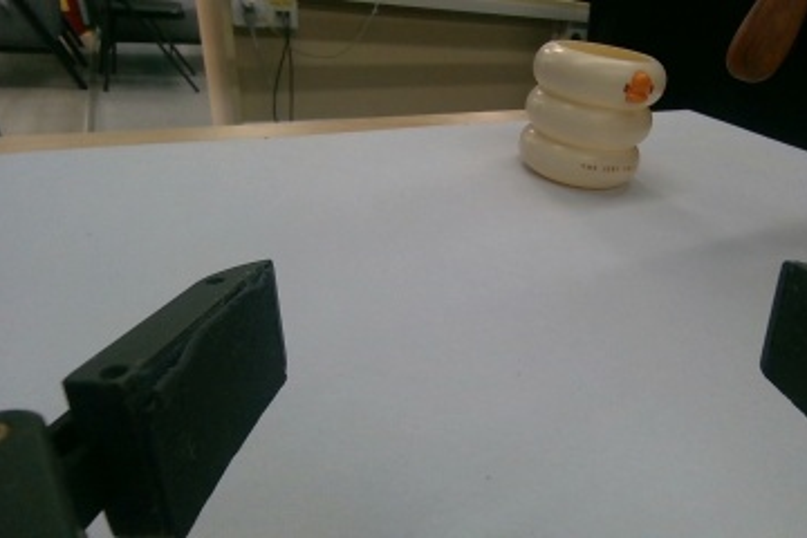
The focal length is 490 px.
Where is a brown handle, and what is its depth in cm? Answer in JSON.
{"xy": [765, 34], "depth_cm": 27.4}
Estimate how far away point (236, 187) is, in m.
0.32
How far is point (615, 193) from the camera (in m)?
0.40
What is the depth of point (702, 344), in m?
0.24
